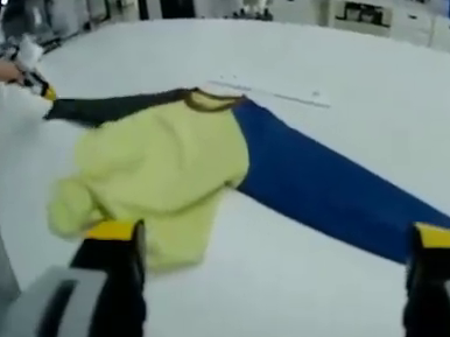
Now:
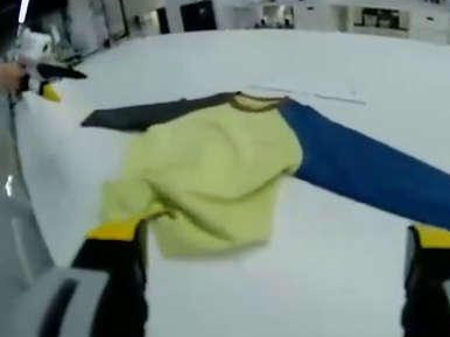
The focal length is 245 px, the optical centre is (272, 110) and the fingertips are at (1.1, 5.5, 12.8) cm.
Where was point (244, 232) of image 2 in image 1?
[175, 250]
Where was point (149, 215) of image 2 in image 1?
[90, 222]
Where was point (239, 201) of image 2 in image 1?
[174, 215]
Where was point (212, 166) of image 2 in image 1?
[154, 172]
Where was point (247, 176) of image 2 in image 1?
[187, 187]
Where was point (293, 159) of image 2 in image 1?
[238, 169]
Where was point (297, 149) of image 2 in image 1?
[245, 158]
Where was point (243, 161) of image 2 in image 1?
[186, 169]
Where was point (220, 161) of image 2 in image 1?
[164, 167]
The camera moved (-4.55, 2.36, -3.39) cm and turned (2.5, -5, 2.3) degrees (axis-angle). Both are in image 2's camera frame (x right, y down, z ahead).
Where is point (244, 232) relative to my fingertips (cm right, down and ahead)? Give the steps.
Same point in image 1: (175, 250)
Lens distortion: too large to triangulate
Estimated depth ≈ 25.0 cm
Right of the camera ≈ -3.2 cm
Down from the camera ≈ 13.7 cm
Offset = (right, down, depth) − fingertips = (-3.2, 13.7, 25.0) − (1.1, 5.5, 12.8) = (-4.3, 8.2, 12.2) cm
Between the fingers? no
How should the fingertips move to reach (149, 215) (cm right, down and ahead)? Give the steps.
Same point in image 1: (90, 222)
Lens distortion: too large to triangulate
Estimated depth ≈ 26.6 cm
Right of the camera ≈ -15.8 cm
Down from the camera ≈ 13.5 cm
Offset = (right, down, depth) − fingertips = (-15.8, 13.5, 26.6) − (1.1, 5.5, 12.8) = (-16.9, 8.0, 13.8) cm
Between the fingers? no
